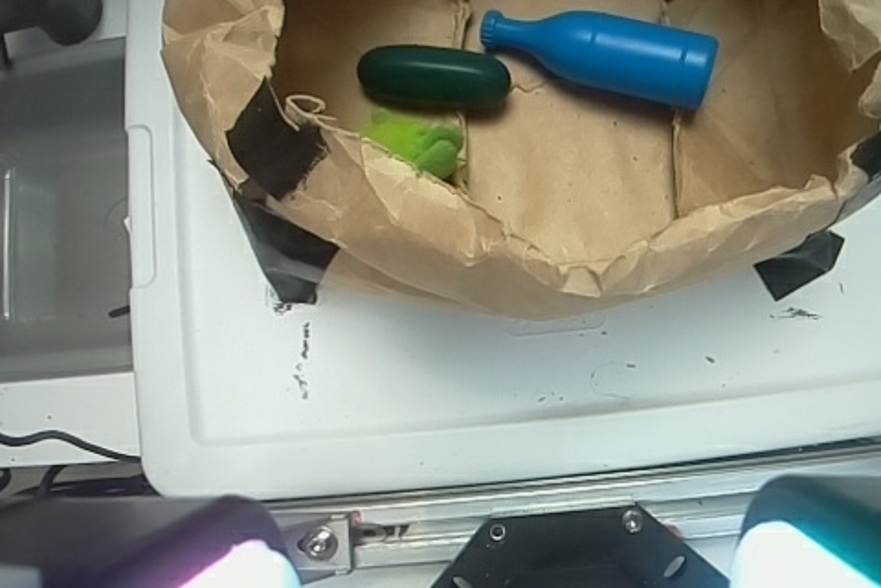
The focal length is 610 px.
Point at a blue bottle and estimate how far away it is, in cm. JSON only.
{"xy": [626, 56], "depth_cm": 26.9}
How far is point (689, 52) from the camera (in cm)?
26.2
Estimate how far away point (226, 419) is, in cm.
28.8
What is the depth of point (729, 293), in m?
0.29
